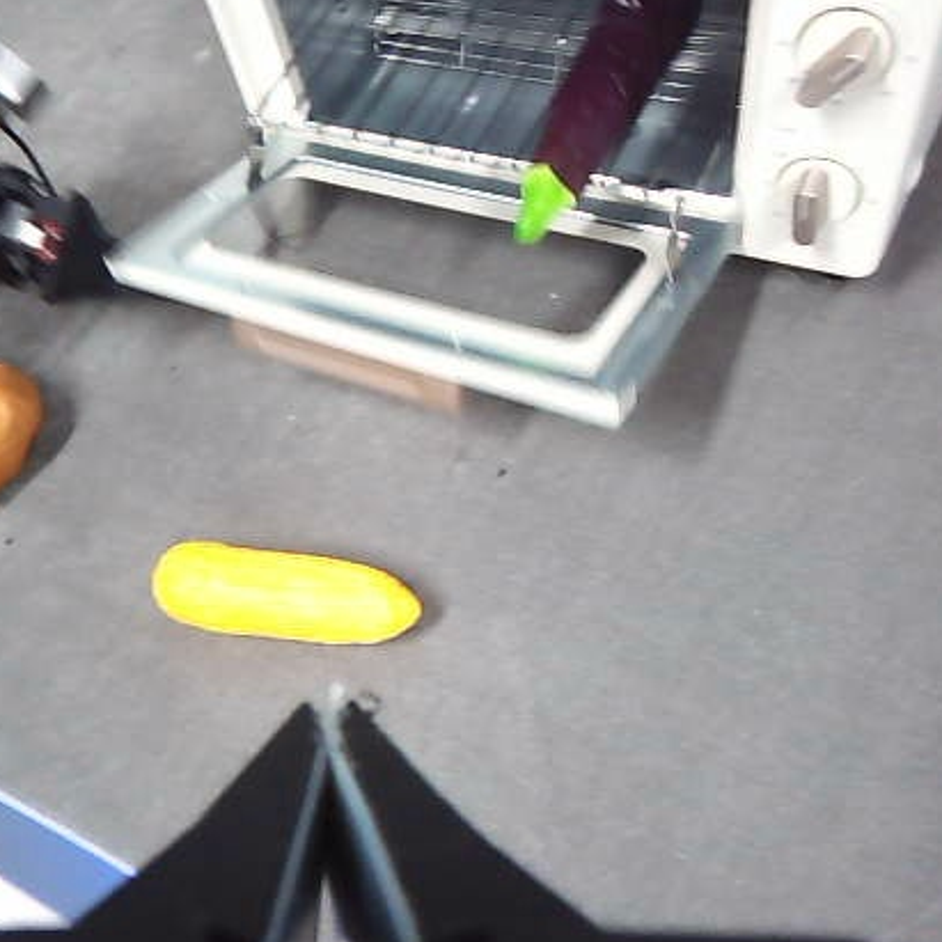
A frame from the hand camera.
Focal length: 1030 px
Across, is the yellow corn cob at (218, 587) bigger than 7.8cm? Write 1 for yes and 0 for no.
0

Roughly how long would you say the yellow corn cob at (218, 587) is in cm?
13.2cm

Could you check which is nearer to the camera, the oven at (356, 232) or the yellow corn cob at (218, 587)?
the yellow corn cob

